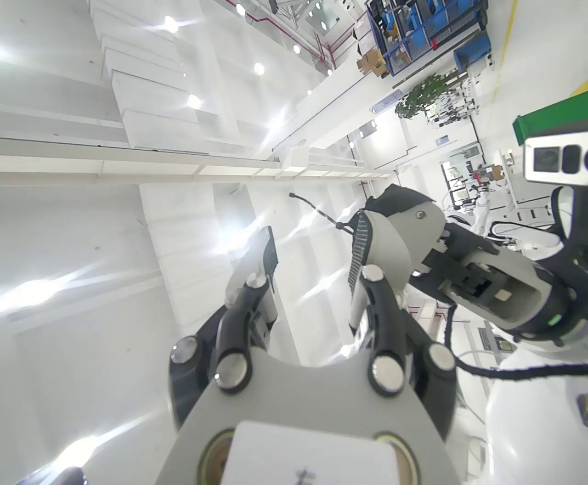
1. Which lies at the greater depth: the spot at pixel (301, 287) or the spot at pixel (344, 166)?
The spot at pixel (344, 166)
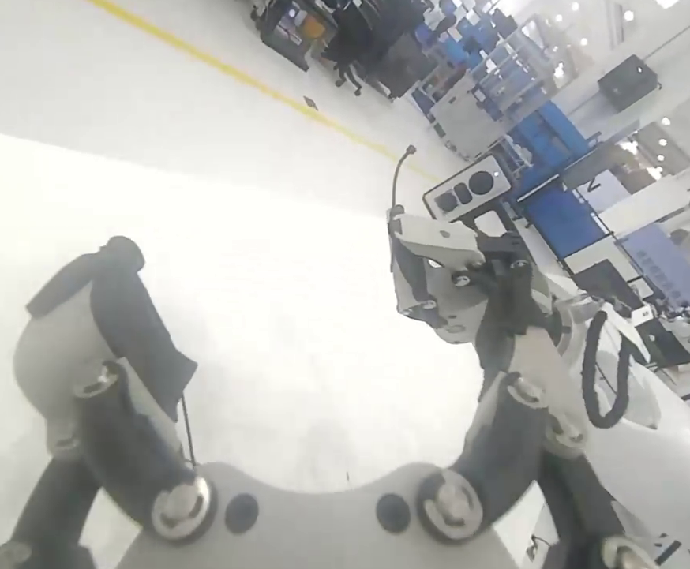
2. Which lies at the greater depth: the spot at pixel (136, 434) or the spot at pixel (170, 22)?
The spot at pixel (170, 22)
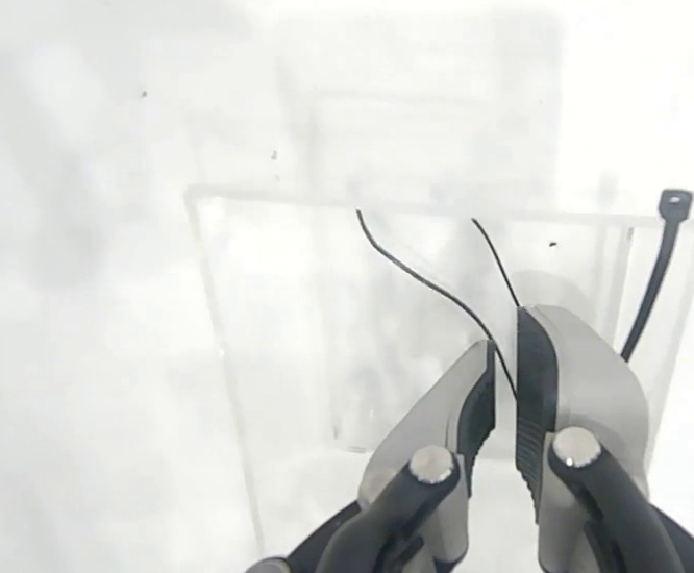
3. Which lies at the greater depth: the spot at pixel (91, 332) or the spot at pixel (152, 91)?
The spot at pixel (91, 332)
